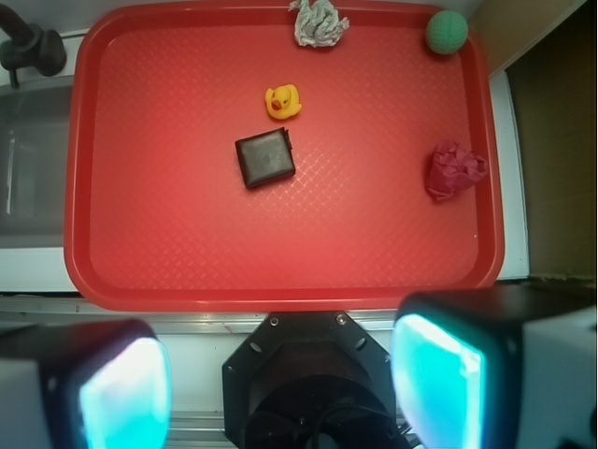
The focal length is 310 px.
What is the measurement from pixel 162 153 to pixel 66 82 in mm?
134

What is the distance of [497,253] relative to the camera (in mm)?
278

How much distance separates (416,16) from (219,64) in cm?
20.7

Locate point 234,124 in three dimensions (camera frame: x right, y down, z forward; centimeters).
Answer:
(-4.8, -10.1, 29.7)

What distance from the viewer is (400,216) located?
0.29m

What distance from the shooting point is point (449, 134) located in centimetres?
30.1

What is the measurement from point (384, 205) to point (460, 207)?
76 millimetres

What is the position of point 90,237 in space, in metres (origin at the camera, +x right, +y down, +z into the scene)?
(-0.185, 0.008, 0.286)

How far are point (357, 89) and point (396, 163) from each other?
0.275 feet

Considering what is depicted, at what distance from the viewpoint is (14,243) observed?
11.31 inches

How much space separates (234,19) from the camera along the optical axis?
0.981 ft

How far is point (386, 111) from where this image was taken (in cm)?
30.2

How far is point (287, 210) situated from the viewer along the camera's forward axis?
11.50 inches

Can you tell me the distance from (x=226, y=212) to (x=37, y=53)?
0.25m

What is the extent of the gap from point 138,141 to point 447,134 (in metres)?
0.30

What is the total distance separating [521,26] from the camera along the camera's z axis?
238mm

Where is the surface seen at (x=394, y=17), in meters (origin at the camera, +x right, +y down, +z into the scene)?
(0.113, -0.217, 0.301)

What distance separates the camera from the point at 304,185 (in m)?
0.29
